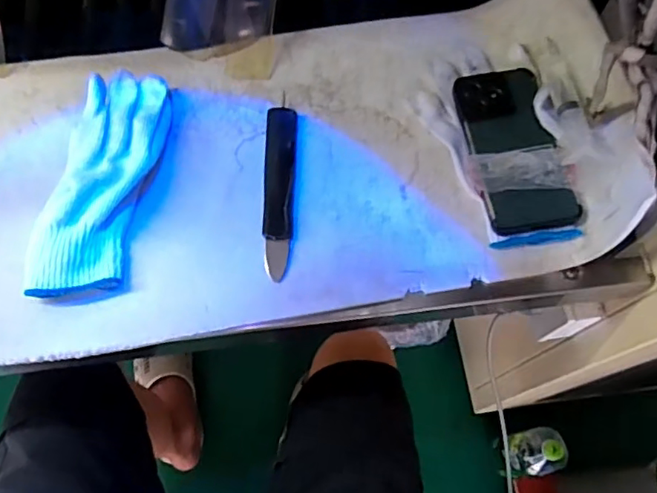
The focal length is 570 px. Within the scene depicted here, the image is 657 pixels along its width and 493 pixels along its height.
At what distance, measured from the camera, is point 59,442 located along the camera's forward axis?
0.573 meters

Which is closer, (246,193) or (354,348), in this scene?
(246,193)

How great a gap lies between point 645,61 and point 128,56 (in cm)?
46.8

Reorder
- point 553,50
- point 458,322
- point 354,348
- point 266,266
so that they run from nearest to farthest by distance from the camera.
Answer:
point 266,266
point 553,50
point 354,348
point 458,322

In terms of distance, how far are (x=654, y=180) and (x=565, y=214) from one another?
0.265 ft

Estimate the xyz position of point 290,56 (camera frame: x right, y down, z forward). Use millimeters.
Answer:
(-39, -195, 579)

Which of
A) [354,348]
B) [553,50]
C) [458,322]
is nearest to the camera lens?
[553,50]

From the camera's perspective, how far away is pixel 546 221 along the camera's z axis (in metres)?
0.505

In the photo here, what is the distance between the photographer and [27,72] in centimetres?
56.9

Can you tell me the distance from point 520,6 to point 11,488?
2.271 feet

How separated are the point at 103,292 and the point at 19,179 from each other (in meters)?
0.139

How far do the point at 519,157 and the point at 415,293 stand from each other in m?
0.150

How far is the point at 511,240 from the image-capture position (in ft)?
1.652

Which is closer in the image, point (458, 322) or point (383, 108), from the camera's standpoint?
point (383, 108)

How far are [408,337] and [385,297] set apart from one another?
544 millimetres

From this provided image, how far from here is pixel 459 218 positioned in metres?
0.514

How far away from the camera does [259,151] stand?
537 millimetres

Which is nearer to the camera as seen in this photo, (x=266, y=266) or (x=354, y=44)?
(x=266, y=266)

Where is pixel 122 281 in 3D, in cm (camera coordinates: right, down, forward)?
(-17.6, 3.0, 48.2)

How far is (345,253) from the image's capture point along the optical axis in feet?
1.650

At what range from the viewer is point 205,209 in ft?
1.696

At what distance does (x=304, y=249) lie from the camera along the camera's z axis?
1.643ft

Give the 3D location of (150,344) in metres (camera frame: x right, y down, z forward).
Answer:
(-0.148, 0.081, 0.470)
